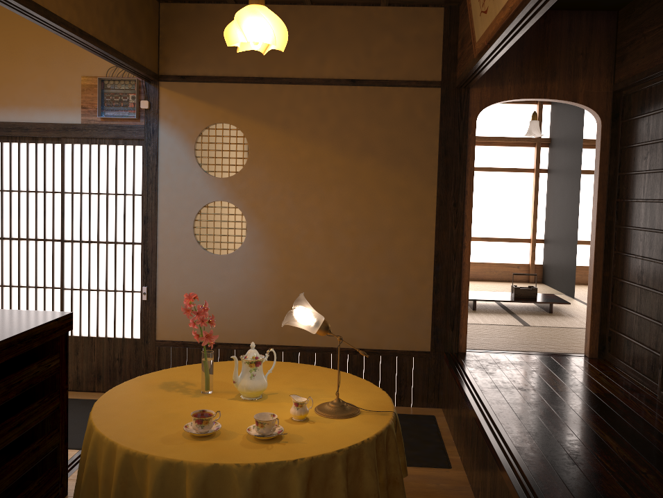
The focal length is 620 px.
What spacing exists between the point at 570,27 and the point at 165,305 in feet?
12.2

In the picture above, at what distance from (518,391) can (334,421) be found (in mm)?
1738

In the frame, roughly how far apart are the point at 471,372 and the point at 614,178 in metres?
1.82

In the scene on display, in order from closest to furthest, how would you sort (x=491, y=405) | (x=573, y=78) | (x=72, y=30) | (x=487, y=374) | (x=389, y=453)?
(x=389, y=453)
(x=72, y=30)
(x=491, y=405)
(x=487, y=374)
(x=573, y=78)

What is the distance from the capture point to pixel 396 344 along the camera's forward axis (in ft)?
15.6

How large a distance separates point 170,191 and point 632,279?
3.43 metres

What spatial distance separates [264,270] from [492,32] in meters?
2.46

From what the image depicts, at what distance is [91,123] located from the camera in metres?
4.73

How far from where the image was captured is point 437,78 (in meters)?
4.57

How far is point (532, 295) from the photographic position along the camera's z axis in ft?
22.1

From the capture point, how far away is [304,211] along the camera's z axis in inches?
185

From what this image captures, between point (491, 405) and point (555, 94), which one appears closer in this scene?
point (491, 405)

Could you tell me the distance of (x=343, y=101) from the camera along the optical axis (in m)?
4.62

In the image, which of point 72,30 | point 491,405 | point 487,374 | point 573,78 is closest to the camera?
point 72,30

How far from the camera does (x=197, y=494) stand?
2100 millimetres

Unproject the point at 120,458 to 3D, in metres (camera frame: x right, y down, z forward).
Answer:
(-0.75, 0.75, 2.22)

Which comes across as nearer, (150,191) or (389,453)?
(389,453)

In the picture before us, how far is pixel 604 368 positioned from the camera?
4416mm

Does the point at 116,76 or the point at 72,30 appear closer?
the point at 72,30

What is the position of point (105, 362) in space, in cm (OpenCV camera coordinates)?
(-179, 89, 491)

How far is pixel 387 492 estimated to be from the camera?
8.12ft

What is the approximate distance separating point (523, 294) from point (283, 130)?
350 centimetres

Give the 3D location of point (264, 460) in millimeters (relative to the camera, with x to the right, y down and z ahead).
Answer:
(-231, 731, 2157)
